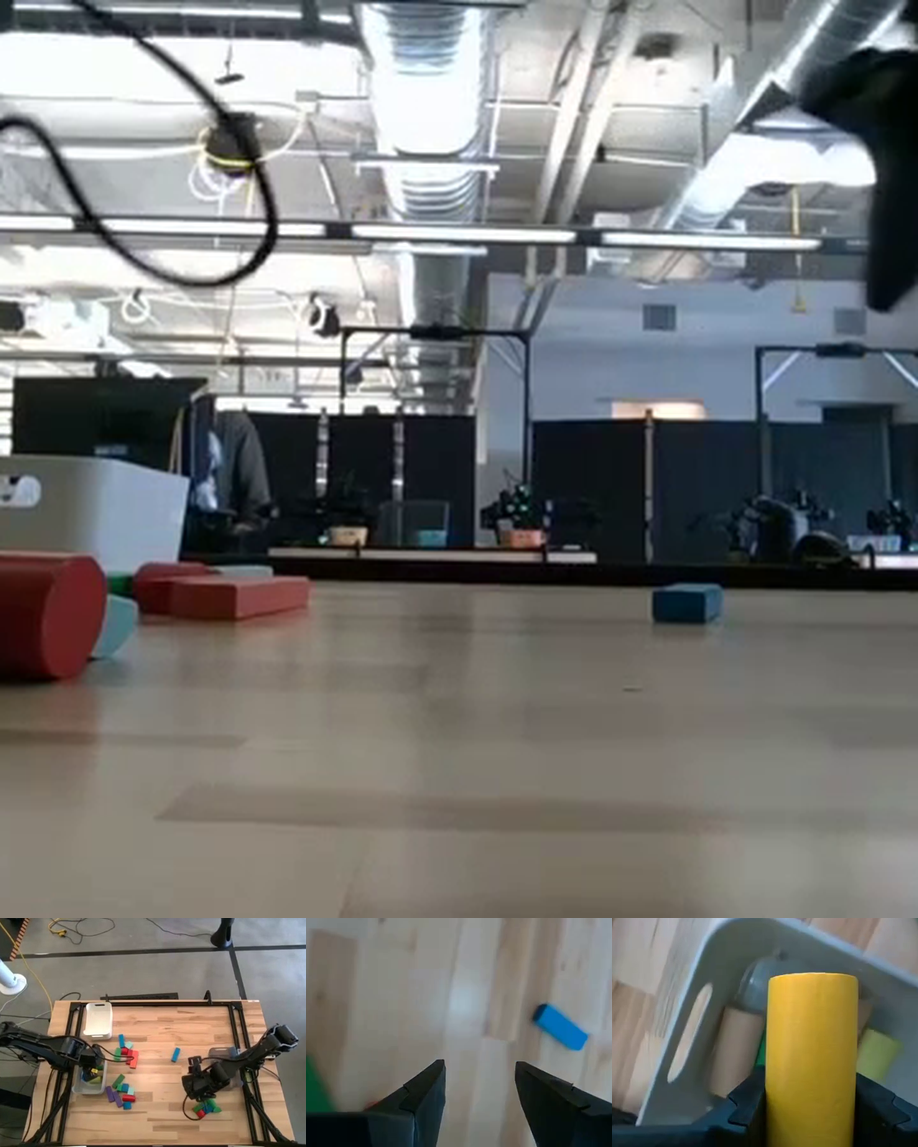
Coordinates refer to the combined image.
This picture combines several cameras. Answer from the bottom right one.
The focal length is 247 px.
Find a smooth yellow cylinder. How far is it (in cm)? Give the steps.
Location: (810, 1063)
Edge pixels: (765, 1070), (855, 1072)
Size in pixels = √((855 − 765)² + (1072 − 1070)²) = 90 px
Real size ≈ 2.9 cm
Depth = focal length × real size ÷ size in pixels = 247 × 2.9 ÷ 90 = 8.0 cm
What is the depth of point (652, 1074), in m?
0.20
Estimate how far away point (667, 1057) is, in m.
0.11
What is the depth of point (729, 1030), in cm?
16.1
